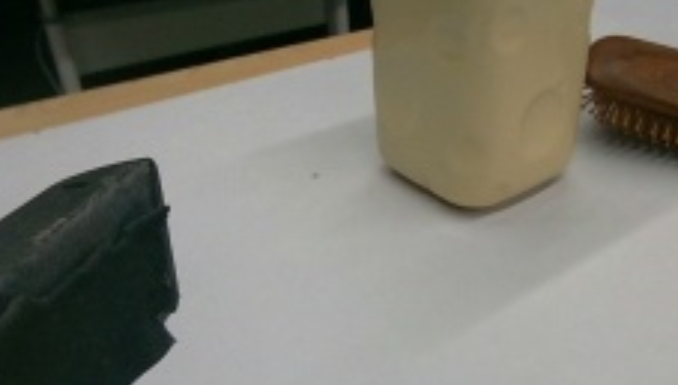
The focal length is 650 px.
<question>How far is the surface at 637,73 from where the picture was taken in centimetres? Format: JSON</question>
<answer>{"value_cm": 33.8}</answer>
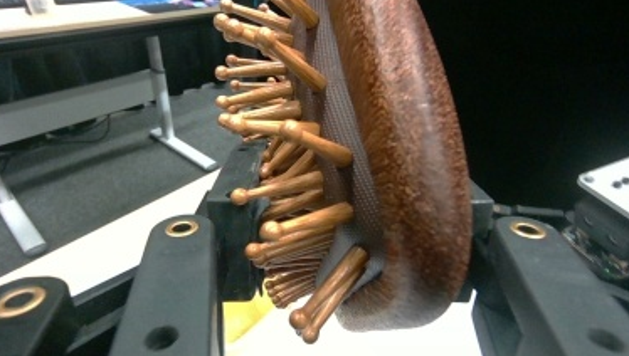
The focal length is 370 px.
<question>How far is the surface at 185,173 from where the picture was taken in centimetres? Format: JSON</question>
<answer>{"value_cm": 171.8}</answer>
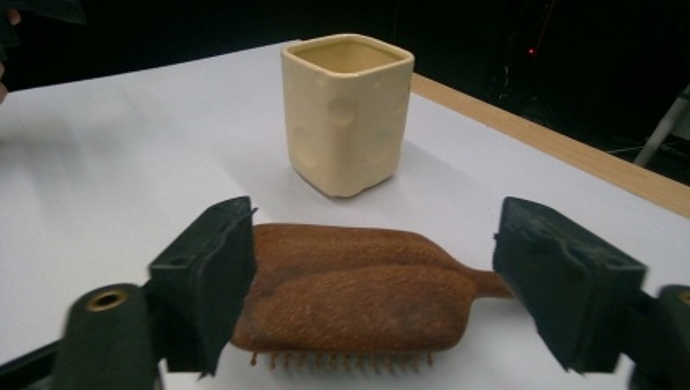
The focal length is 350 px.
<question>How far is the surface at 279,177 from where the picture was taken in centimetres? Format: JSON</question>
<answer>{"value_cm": 32.3}</answer>
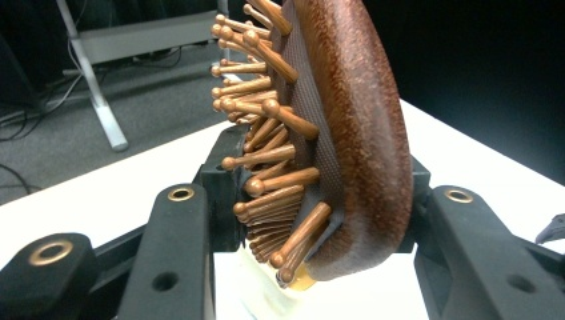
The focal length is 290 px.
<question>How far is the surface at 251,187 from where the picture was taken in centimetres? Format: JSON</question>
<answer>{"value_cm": 8.2}</answer>
